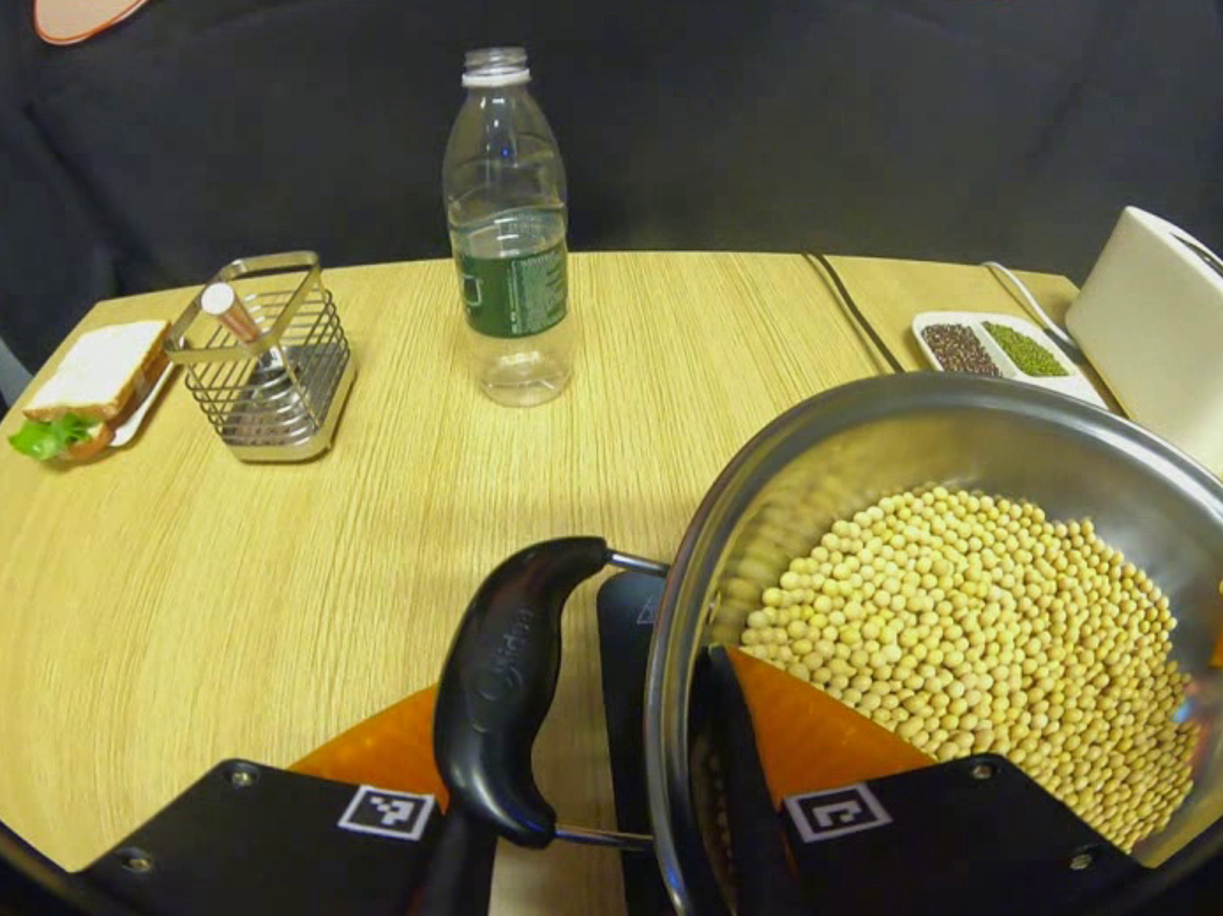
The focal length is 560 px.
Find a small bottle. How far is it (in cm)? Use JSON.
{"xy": [503, 161], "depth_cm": 25.7}
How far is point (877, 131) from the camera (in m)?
0.46
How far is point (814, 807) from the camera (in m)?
0.06
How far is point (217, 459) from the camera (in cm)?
34.3
